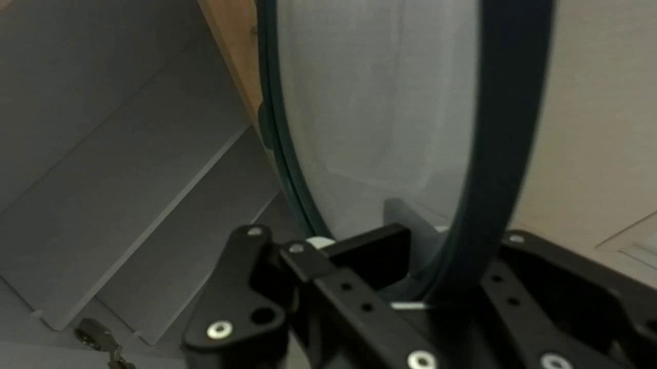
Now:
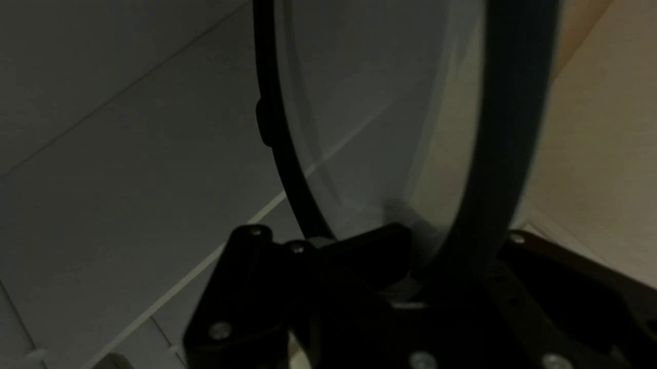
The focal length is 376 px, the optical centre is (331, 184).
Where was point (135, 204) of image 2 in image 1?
[87, 223]
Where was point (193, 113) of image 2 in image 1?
[118, 161]
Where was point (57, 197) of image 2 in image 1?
[35, 229]
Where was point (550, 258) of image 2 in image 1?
on the gripper
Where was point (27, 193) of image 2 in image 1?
[14, 231]
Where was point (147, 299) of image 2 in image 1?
[102, 274]
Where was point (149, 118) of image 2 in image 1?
[89, 170]
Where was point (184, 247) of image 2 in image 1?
[122, 241]
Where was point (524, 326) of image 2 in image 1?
on the gripper
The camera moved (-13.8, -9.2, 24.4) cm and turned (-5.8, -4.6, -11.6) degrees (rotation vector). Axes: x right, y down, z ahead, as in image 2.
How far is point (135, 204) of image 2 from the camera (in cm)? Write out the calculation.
Same point in image 1: (87, 223)
Lens distortion: small
With the camera's turn undone = (87, 223) rotated by (5.8, 4.6, 11.6) degrees = (129, 140)
Parallax in y = 140 - 204 = -64 px
Pixels from centre = 140 - 184 = -44 px
Depth = (focal length × move down - pixels from centre × move ahead) / parallax = (376 × (-9.2) - (-44) × 24.4) / (-64) = (-3459.2 - (-1073.6)) / (-64) = -2385.6 / (-64) = 37.3 cm
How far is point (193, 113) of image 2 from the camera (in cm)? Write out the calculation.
Same point in image 1: (118, 161)
Lens distortion: small
With the camera's turn undone = (118, 161) rotated by (5.8, 4.6, 11.6) degrees = (165, 86)
Parallax in x = 165 - 193 = -28 px
Pixels from centre = 165 - 331 = -166 px
Depth = (focal length × move right - pixels from centre × move ahead) / parallax = (376 × (-13.8) - (-166) × 24.4) / (-28) = (-5188.8 - (-4050.4)) / (-28) = -1138.4 / (-28) = 40.7 cm
